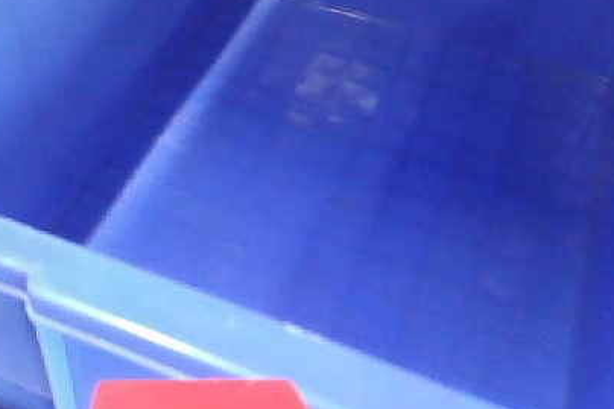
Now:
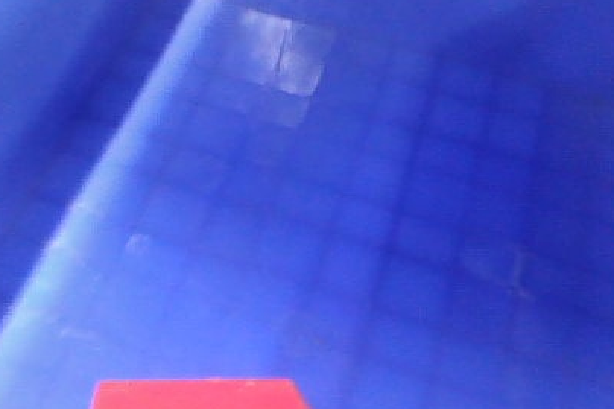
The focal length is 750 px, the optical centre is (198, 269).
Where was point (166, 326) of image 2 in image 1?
[240, 194]
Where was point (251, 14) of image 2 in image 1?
[305, 5]
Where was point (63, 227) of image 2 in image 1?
[165, 131]
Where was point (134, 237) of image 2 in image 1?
[216, 140]
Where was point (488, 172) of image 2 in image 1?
[483, 110]
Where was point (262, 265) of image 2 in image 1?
[310, 161]
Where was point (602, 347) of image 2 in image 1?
[564, 220]
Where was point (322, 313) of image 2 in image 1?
[354, 192]
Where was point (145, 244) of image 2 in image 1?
[224, 144]
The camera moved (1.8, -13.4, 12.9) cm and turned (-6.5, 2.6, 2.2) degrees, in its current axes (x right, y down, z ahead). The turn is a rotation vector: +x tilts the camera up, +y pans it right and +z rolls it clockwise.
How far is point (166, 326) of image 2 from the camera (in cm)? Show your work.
Match in image 1: (240, 194)
Lens distortion: small
Corrected for the turn = (240, 194) rotated by (6.5, -2.6, -2.2) degrees = (202, 106)
Disparity in y = 106 - 326 = -220 px
Pixels from centre = 106 - 269 = -163 px
Depth = (focal length * move down - pixels from centre * move ahead) / disparity = (750 * (-13.4) - (-163) * 12.9) / (-220) = (-10050 - (-2102.7)) / (-220) = -7947.3 / (-220) = 36.1 cm
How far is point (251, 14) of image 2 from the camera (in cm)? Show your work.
Match in image 1: (305, 5)
Lens distortion: small
Corrected for the turn = (305, 5) rotated by (6.5, -2.6, -2.2) degrees = (262, -97)
Disparity in y = -97 - 14 = -111 px
Pixels from centre = -97 - 269 = -366 px
Depth = (focal length * move down - pixels from centre * move ahead) / disparity = (750 * (-13.4) - (-366) * 12.9) / (-111) = (-10050 - (-4721.4)) / (-111) = -5328.6 / (-111) = 48.0 cm
